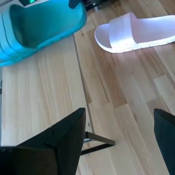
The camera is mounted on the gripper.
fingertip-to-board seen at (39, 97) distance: 26.5 centimeters
